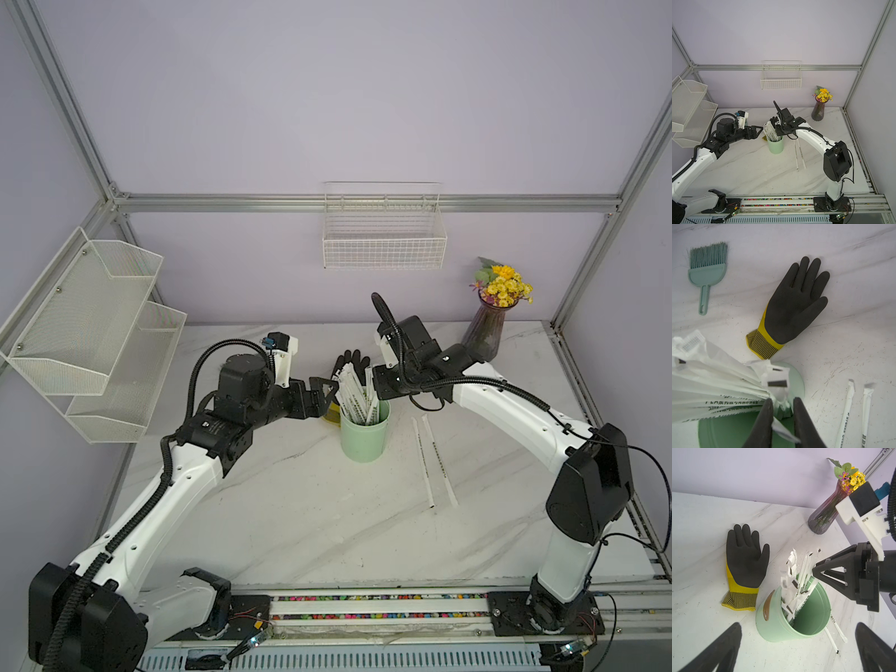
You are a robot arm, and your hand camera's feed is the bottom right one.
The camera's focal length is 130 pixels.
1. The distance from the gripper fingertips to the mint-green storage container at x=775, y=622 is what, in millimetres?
135
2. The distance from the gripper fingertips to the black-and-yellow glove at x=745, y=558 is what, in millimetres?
300
